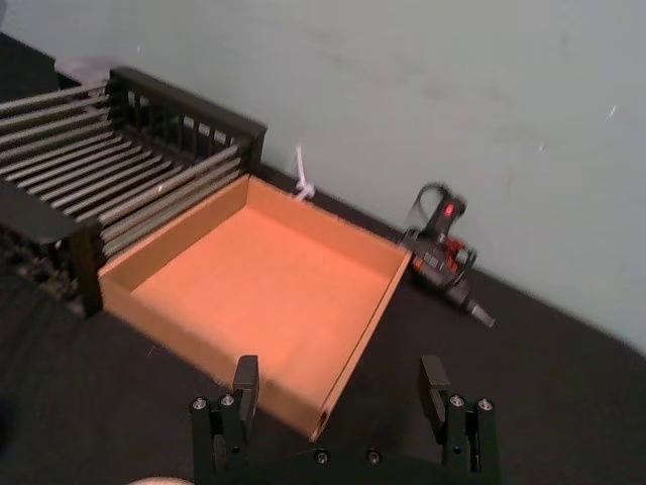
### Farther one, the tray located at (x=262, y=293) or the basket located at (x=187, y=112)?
That's the basket.

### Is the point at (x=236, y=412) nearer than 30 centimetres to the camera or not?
yes

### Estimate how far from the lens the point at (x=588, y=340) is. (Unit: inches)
Its depth is about 16.5 inches.

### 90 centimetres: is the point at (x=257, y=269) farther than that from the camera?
no

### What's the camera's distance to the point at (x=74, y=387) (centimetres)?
The depth is 26.6 centimetres.

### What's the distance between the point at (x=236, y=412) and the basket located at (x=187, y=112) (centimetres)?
The distance is about 38.1 centimetres.

